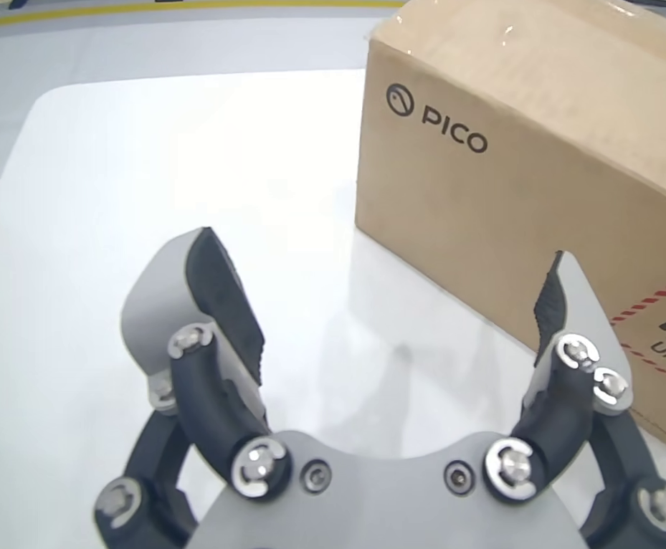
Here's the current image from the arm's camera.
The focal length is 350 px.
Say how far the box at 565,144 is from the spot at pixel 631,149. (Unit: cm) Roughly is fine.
3 centimeters
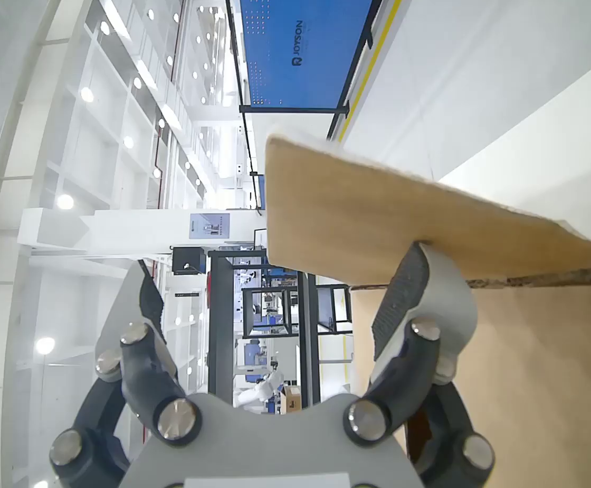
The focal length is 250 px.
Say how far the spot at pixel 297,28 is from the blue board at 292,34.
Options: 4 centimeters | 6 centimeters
6 centimeters
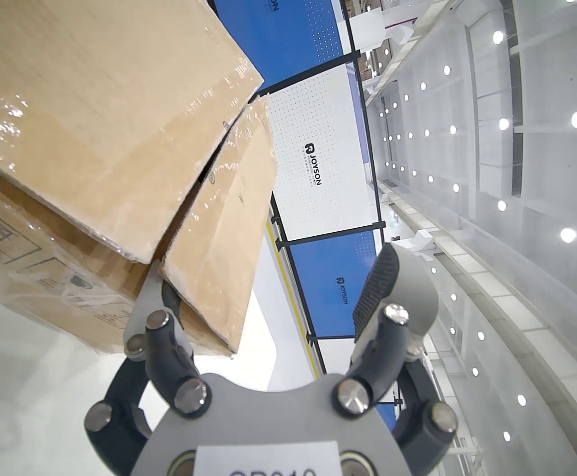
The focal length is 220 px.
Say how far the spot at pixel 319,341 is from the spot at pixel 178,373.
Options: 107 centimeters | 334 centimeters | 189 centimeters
334 centimeters
